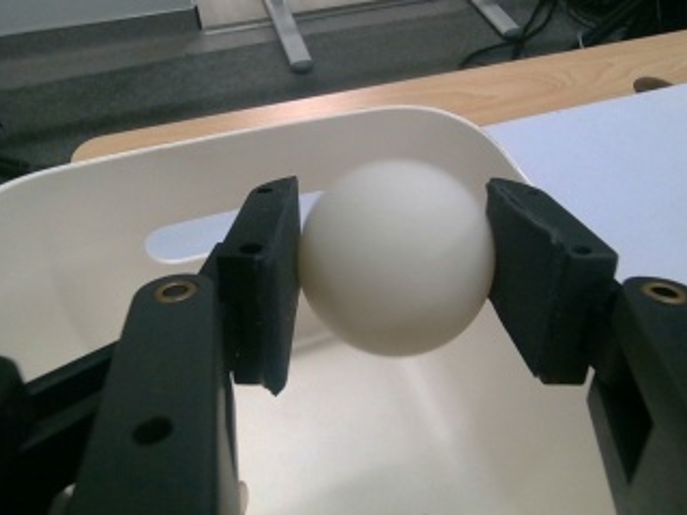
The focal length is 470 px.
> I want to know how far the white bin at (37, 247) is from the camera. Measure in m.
0.169m
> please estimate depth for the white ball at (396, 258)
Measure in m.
0.100m
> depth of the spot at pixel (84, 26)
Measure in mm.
1574mm
